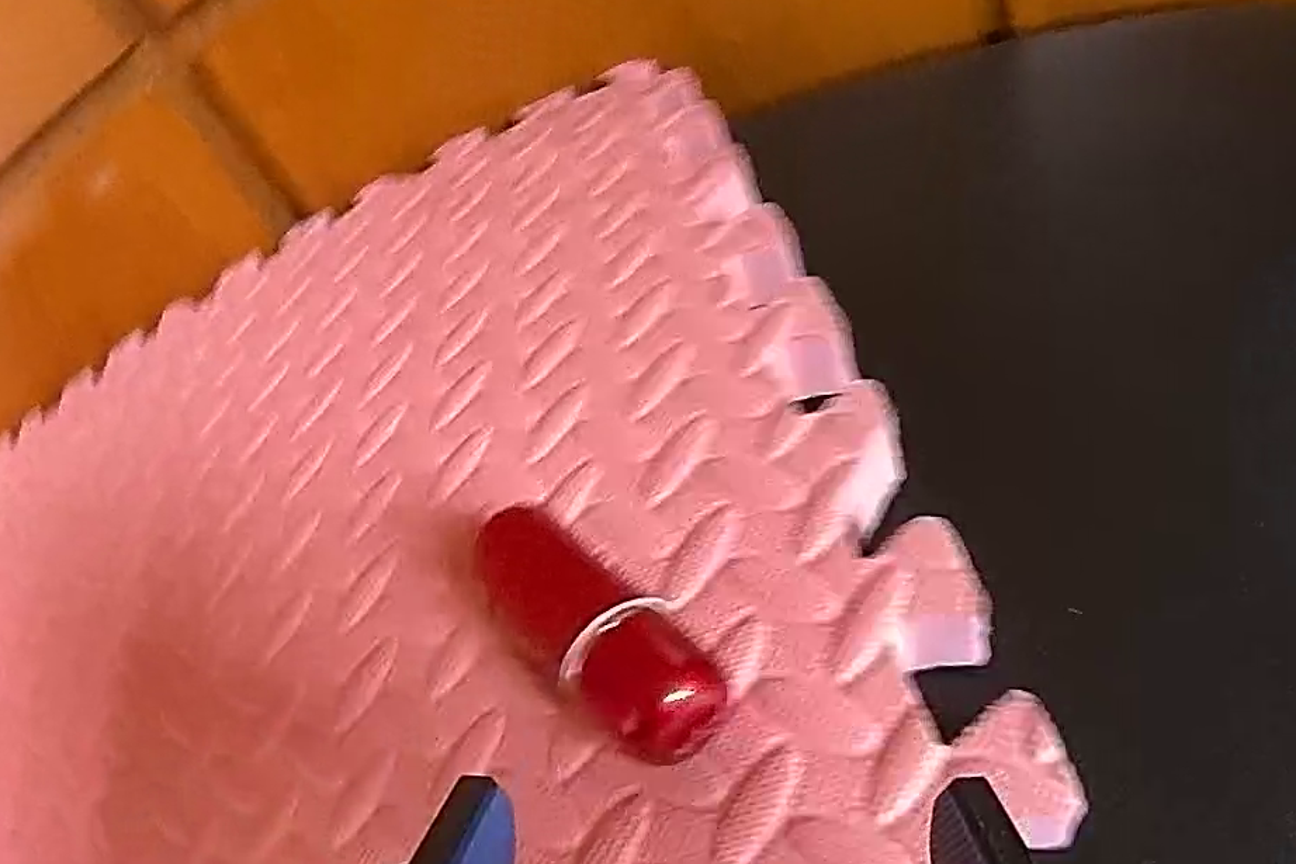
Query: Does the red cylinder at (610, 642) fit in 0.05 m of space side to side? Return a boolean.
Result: True
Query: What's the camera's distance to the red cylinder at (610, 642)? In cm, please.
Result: Close to 16.5 cm.
